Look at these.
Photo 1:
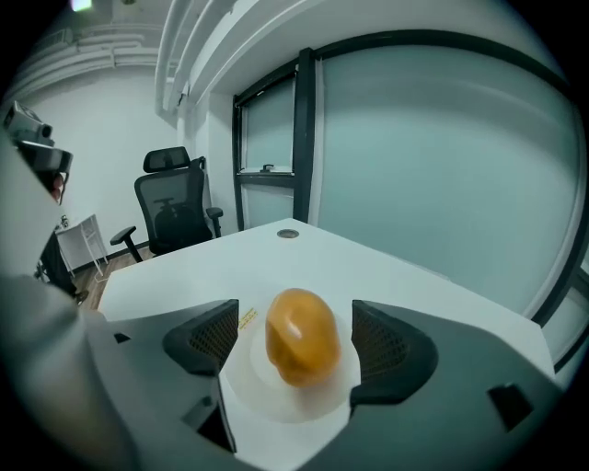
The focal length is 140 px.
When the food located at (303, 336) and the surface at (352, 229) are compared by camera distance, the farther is the surface at (352, 229).
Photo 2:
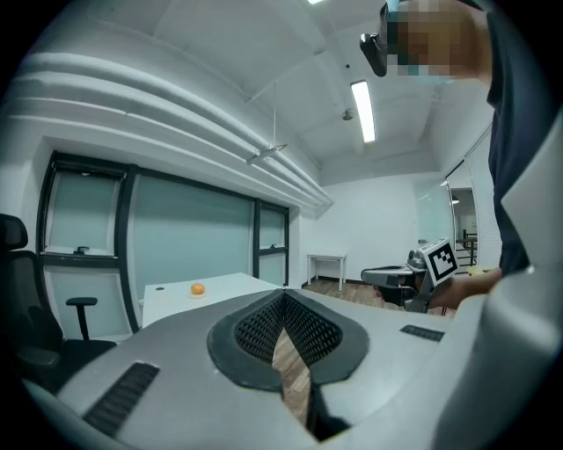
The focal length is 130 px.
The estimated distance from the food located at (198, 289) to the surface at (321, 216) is 126 inches.
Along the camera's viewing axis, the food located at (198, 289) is 29 inches out.
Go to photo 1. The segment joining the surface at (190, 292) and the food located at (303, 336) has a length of 9 inches.
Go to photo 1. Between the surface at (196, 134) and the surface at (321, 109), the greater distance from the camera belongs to the surface at (196, 134).
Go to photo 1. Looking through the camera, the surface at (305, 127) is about 28 inches away.
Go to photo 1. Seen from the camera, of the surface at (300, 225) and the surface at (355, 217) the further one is the surface at (355, 217).
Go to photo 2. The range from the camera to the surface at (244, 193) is 77 inches.
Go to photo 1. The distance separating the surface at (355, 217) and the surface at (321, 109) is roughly 28 inches.
